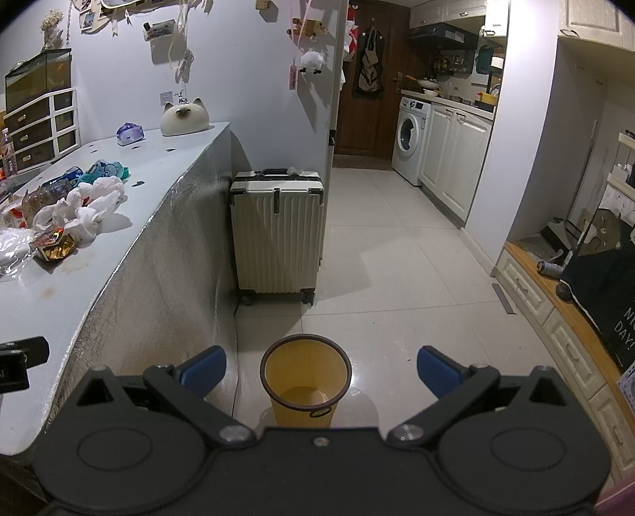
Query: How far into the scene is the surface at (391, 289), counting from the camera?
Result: The photo places the surface at (391, 289) at a depth of 1.46 metres.
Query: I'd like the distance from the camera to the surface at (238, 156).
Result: The z-distance from the camera to the surface at (238, 156) is 1.11 metres.
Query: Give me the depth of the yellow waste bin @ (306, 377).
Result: Along the camera's viewing axis, the yellow waste bin @ (306, 377) is 0.97 metres out.
